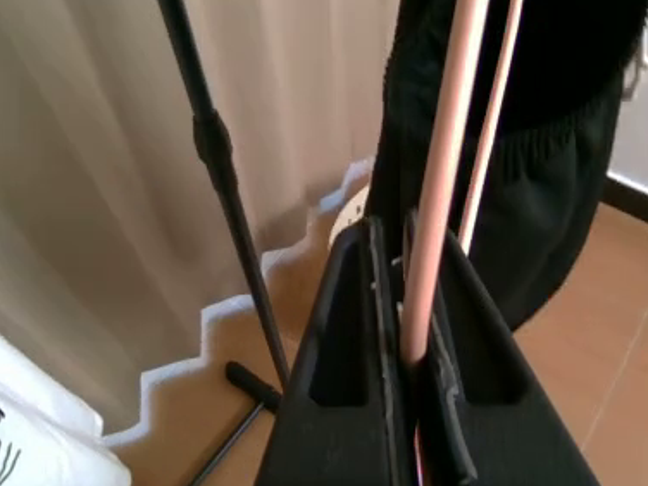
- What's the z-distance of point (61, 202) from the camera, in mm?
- roughly 824 millimetres
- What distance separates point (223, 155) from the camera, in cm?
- roughly 54.3 centimetres
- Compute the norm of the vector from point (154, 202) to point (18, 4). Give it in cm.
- roughly 37.5 centimetres
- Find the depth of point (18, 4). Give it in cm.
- roughly 63.5 centimetres
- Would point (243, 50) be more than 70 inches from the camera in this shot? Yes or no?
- no
